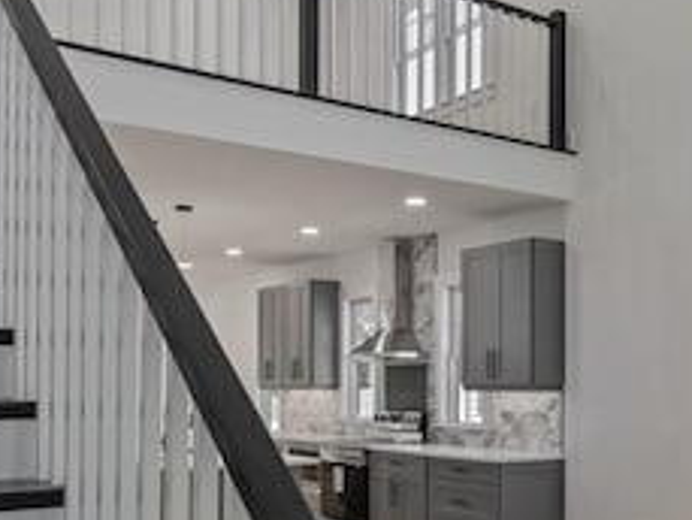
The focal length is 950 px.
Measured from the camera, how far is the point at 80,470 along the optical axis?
208cm

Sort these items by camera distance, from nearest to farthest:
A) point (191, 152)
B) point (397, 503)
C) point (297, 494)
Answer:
1. point (297, 494)
2. point (191, 152)
3. point (397, 503)

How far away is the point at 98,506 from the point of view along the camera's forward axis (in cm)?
199

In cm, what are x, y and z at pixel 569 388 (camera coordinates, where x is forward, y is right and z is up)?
(624, 152, -87)

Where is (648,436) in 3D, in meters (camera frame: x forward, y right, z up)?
(5.50, 1.83, -1.07)

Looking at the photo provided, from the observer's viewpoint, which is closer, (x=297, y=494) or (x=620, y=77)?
(x=297, y=494)

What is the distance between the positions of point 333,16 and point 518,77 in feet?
4.99

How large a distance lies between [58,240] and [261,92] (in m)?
3.16

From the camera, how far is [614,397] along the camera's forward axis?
579 cm

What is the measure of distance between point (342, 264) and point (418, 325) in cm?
150

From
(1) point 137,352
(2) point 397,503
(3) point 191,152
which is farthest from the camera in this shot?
(2) point 397,503

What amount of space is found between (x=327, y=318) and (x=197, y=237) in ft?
5.03

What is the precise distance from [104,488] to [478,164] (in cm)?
433

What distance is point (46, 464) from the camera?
2.34 m

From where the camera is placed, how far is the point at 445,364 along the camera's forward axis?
7.68m

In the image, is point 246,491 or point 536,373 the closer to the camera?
point 246,491

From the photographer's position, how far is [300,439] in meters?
8.22

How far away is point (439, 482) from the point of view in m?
6.48

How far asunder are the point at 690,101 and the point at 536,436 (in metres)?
2.53

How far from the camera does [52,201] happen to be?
226cm

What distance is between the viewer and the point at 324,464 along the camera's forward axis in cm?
785

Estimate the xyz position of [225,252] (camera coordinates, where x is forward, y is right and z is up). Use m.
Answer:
(9.33, -1.09, 0.04)
